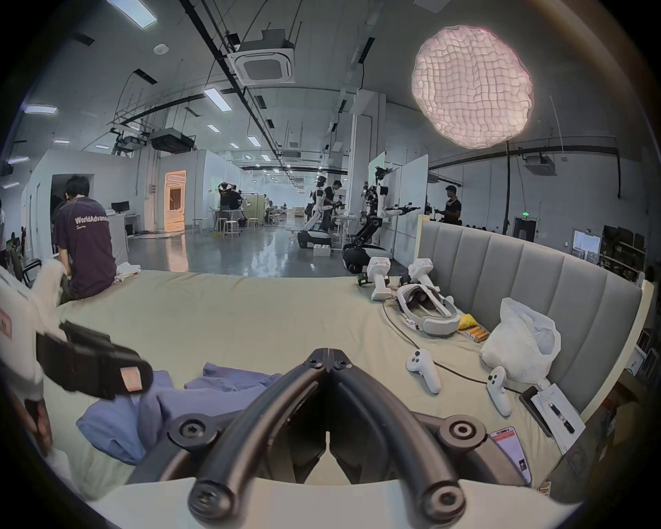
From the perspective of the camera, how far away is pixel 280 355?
0.46 m

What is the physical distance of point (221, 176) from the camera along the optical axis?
6143 mm

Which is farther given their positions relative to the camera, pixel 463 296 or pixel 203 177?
pixel 203 177

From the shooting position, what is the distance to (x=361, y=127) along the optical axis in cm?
498.3

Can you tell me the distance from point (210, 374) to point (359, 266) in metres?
2.39

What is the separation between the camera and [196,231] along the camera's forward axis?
5.50m

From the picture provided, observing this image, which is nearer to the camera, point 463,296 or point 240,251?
point 463,296

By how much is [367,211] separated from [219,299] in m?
2.56

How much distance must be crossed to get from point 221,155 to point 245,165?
1.11m

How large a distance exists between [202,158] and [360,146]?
5272mm

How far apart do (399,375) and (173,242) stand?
218.25 inches

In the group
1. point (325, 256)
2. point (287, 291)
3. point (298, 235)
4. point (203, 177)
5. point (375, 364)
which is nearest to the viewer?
point (375, 364)

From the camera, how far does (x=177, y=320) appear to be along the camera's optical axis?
502 mm

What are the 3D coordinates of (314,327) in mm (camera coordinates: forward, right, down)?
(596, -51, 197)

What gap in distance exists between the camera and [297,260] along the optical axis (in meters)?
3.23

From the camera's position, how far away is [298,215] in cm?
641.8

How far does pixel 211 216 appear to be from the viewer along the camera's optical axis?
232.24 inches

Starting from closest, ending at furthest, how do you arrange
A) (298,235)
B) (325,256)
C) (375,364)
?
(375,364)
(325,256)
(298,235)

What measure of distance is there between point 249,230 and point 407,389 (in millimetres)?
6351

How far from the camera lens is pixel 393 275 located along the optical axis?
2.74m

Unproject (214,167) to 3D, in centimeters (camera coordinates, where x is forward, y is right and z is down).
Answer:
(569.1, -417.6, -352.1)

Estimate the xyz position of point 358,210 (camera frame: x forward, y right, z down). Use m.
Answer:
(5.550, 0.802, -1.577)

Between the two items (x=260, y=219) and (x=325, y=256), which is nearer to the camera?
(x=325, y=256)
